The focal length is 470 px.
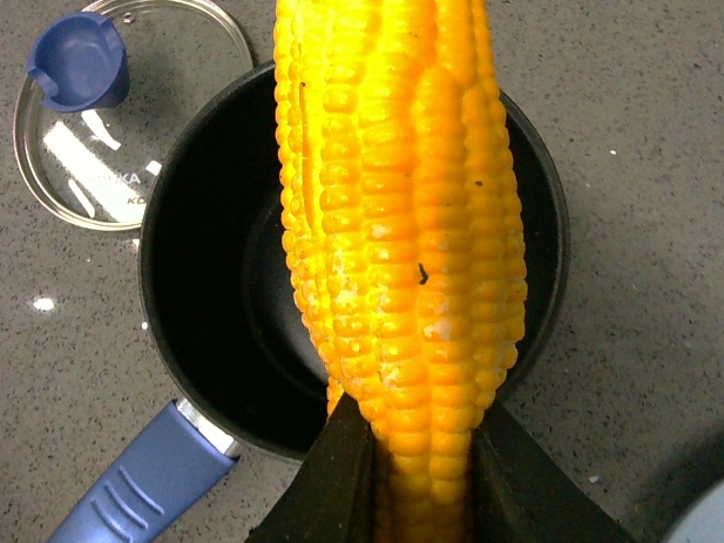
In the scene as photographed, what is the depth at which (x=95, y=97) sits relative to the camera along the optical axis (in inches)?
9.73

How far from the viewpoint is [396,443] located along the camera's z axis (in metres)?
0.077

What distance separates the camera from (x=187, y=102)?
30.2cm

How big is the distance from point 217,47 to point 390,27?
27.1cm

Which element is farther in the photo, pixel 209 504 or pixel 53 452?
pixel 53 452

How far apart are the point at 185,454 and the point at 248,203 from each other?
0.137 meters

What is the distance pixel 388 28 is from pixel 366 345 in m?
0.053

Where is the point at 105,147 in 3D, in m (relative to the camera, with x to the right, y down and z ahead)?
(-0.169, -0.082, 0.306)

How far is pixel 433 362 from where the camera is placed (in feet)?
0.250

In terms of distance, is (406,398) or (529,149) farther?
(529,149)

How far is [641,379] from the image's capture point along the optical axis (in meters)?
0.228

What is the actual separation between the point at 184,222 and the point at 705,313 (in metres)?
0.256

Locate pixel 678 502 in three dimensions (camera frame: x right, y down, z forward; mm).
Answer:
(147, 107, 214)

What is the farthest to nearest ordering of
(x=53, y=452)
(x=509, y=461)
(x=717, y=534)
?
(x=53, y=452), (x=717, y=534), (x=509, y=461)

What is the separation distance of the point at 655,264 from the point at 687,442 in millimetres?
87

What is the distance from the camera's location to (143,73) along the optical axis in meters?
0.312

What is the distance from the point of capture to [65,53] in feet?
0.858

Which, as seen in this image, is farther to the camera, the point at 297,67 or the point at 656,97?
the point at 656,97

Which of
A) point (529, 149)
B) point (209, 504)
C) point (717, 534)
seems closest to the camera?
point (529, 149)

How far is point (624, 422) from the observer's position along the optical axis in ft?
0.739

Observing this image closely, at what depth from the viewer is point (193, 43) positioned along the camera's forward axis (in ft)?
1.015

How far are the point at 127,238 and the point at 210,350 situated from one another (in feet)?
0.414

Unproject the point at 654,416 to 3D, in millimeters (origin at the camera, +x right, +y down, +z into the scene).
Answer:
(142, 71, 224)
